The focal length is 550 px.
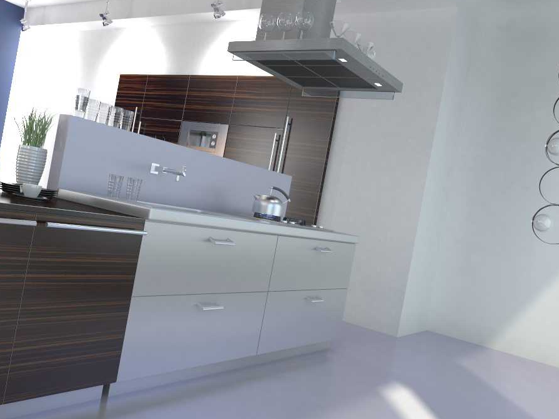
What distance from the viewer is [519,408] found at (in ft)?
12.1

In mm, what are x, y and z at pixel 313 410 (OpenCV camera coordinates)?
(176, 1054, 2904)

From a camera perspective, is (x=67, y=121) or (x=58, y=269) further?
(x=67, y=121)

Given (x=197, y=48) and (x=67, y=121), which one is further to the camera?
(x=197, y=48)

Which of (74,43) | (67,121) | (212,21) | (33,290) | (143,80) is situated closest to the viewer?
(33,290)

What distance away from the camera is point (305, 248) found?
372cm

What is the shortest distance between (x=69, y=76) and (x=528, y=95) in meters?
6.65

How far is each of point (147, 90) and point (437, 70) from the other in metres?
3.99

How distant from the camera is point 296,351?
12.9ft

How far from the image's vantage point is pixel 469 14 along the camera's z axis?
5.60 m

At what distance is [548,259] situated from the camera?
5460 mm

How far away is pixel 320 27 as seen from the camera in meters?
4.13

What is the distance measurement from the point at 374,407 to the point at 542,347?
3032mm

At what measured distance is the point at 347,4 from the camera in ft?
18.7

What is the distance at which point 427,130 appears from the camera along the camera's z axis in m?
5.36

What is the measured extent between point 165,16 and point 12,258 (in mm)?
5843

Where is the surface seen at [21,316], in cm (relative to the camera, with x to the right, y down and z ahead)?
(-98, 41, 208)

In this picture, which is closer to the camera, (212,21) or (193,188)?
(193,188)

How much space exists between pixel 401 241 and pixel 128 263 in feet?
11.4

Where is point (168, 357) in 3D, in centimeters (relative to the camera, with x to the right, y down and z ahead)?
(-56, 75, 278)

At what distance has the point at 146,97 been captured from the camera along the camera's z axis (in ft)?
24.7

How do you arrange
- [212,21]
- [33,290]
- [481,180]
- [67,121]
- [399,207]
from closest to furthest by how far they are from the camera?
1. [33,290]
2. [67,121]
3. [399,207]
4. [481,180]
5. [212,21]

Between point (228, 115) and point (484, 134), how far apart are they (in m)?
2.92
